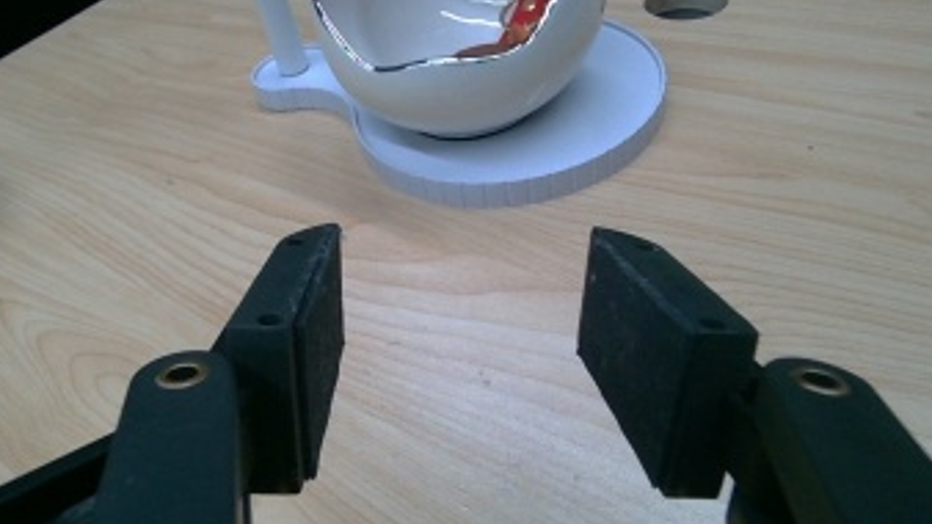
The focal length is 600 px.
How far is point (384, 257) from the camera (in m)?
0.276
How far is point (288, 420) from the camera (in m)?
0.076
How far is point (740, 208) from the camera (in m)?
0.254
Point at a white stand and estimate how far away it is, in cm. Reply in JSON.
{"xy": [517, 166], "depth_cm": 27.9}
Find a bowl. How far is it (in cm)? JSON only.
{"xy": [459, 4], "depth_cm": 33.5}
